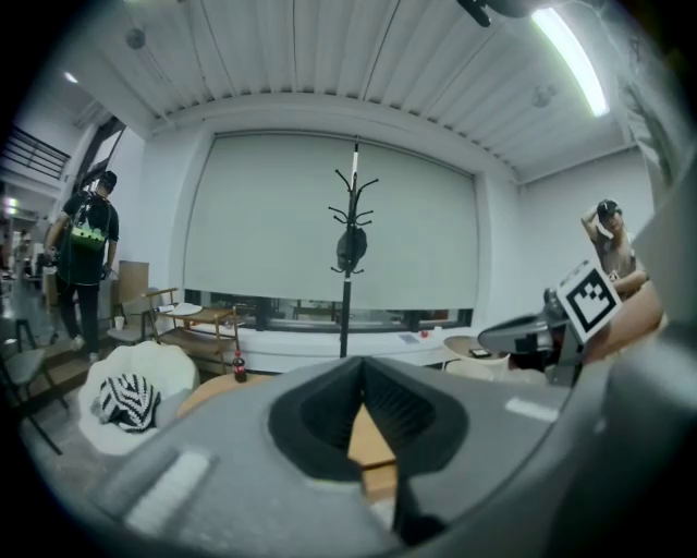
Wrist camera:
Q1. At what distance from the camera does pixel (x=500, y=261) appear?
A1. 164 cm.

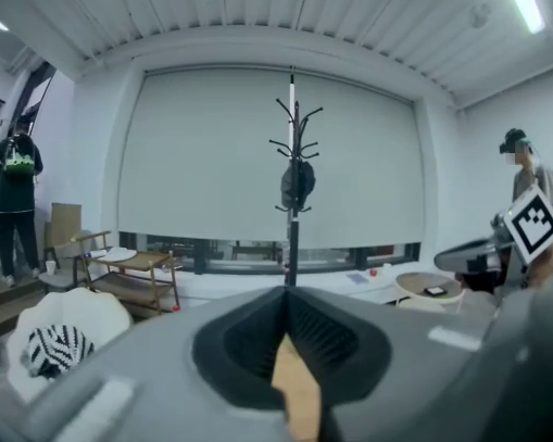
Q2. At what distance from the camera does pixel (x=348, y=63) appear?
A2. 112 cm.

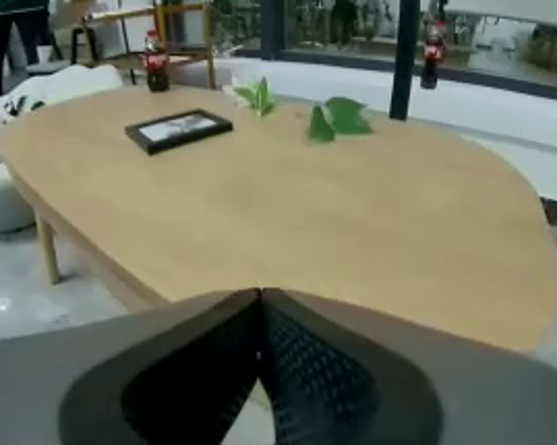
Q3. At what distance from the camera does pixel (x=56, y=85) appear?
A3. 109 cm.

